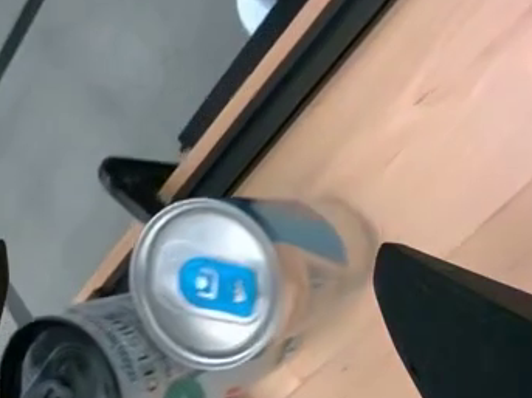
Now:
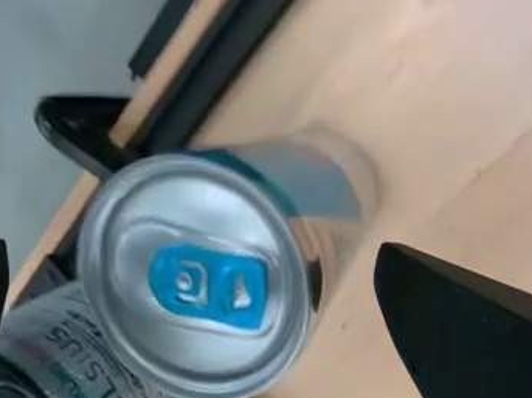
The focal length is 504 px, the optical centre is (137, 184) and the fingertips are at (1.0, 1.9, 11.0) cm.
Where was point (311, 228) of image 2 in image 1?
[288, 251]
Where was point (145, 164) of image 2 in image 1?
[180, 204]
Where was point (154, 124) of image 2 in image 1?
[194, 186]
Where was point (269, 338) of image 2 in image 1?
[256, 324]
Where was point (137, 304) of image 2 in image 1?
[168, 301]
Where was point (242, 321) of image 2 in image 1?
[239, 311]
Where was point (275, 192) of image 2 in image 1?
[266, 225]
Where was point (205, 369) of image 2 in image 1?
[212, 348]
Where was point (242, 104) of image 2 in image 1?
[267, 175]
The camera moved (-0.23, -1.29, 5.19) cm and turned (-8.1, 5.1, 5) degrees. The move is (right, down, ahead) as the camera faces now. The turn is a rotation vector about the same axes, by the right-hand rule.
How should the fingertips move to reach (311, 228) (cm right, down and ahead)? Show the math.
Match in image 1: (288, 251)
Lens distortion: small
Corrected for the turn = (288, 251) rotated by (8.1, -5.1, -5) degrees = (241, 168)
Parallax in x = 241 - 311 = -70 px
Pixels from centre = 241 - 137 = 104 px
Depth = (focal length * move right - pixels from centre * move ahead) / parallax = (504 * (-0.23) - 104 * 5.19) / (-70) = (-115.92 - 539.76) / (-70) = -655.68 / (-70) = 9.4 cm
Right of the camera = (x - centre x) * depth / focal length = (311 - 137) * 9.4 / 504 = 3.2 cm
Down from the camera = (y - centre y) * depth / focal length = (228 - 184) * 9.4 / 504 = 0.8 cm
From the fingertips = (right, down, depth) - fingertips = (3.2, 0.8, 9.4) - (1.0, 1.9, 11.0) = (2.2, -1.1, -1.6) cm
Would closing now pinch that exact spot? maybe
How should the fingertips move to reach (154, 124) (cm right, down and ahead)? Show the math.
Match in image 1: (194, 186)
Lens distortion: small, but the shift is too small to rely on once the turn is undone
Depth by eye ~ 23.3 cm
Right of the camera = (x - centre x) * depth / focal length = (154 - 137) * 23.3 / 504 = 0.8 cm
Down from the camera = (y - centre y) * depth / focal length = (124 - 184) * 23.3 / 504 = -2.8 cm
From the fingertips = (right, down, depth) - fingertips = (0.8, -2.8, 23.3) - (1.0, 1.9, 11.0) = (-0.2, -4.7, 12.3) cm
Would closing now pinch that exact spot? no
